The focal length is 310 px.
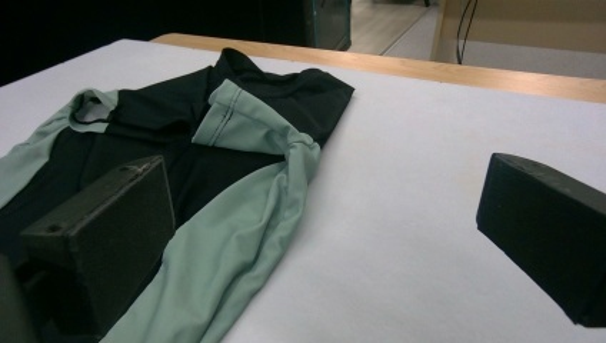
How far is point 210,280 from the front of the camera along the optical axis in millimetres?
176

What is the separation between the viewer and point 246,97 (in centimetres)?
21.9

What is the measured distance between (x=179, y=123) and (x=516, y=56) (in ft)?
4.862

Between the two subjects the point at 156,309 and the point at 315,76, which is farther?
the point at 315,76

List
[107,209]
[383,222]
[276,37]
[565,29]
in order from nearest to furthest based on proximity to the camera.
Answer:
[107,209]
[383,222]
[565,29]
[276,37]

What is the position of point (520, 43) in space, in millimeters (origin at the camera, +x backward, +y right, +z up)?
(-1222, 867, 507)

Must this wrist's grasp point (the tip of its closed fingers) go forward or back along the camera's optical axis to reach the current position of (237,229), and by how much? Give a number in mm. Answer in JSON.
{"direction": "forward", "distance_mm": 90}

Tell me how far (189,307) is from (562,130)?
32.5 centimetres

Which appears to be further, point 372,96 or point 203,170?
point 372,96

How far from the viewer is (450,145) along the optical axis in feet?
0.892

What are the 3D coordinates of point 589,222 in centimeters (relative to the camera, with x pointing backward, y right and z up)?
(-6.2, 5.7, -1.0)

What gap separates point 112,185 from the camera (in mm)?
70

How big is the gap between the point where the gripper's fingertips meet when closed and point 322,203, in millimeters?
125

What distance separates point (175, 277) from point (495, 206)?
0.535 feet

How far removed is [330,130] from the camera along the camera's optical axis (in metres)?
0.284

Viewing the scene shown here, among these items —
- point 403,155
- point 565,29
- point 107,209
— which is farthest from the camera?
point 565,29

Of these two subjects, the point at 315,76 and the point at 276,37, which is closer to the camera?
the point at 315,76

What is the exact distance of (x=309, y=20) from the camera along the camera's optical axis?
5.104 ft

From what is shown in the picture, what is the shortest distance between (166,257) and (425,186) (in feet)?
0.617

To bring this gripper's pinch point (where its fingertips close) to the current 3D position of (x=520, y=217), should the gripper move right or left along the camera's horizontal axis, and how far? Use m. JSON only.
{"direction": "right", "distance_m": 0.046}

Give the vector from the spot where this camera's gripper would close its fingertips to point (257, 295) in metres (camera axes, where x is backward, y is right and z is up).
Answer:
(-0.073, -0.035, -0.068)

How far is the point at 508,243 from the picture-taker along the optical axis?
82mm

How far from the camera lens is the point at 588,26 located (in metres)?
1.093

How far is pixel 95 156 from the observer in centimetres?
26.2

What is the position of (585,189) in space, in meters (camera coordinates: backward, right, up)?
(-0.069, 0.064, -0.004)

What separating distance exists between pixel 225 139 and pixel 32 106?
37.2cm

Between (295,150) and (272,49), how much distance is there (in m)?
0.388
